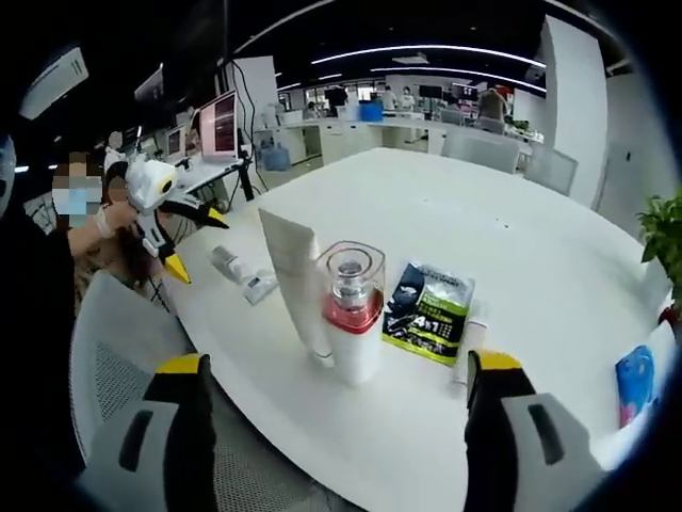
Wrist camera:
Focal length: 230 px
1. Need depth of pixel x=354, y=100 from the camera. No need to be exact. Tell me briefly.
Pixel x=354, y=100 sits about 2477 millimetres away.
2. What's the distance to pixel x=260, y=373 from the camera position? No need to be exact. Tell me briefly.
Approximately 238 millimetres.
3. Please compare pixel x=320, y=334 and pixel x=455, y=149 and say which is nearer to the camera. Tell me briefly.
Pixel x=320, y=334 is nearer.
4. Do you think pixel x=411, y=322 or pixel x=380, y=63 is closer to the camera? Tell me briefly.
Going with pixel x=411, y=322.
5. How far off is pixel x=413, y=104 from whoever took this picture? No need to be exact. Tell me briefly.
4261 millimetres.
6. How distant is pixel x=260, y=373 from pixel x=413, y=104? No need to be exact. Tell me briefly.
Estimated: 5811 millimetres.
